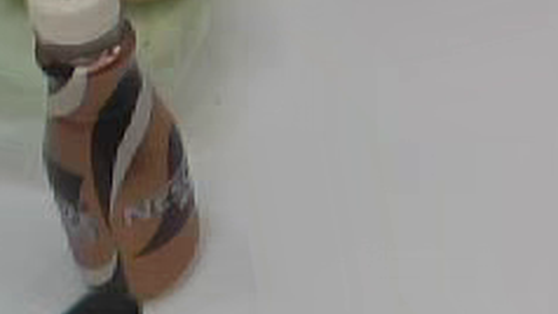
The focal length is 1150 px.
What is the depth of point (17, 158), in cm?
58.1
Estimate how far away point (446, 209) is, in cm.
55.7
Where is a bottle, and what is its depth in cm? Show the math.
Location: (118, 158)
Opposite edges: (43, 148), (169, 112)
Size in pixels = √((169 − 43)² + (148 − 112)²) = 131 px
Physical size ≈ 5.1 cm
Distance from the camera = focal length × physical size ÷ size in pixels = 1150 × 5.1 ÷ 131 = 44.8 cm
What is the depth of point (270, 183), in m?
0.569
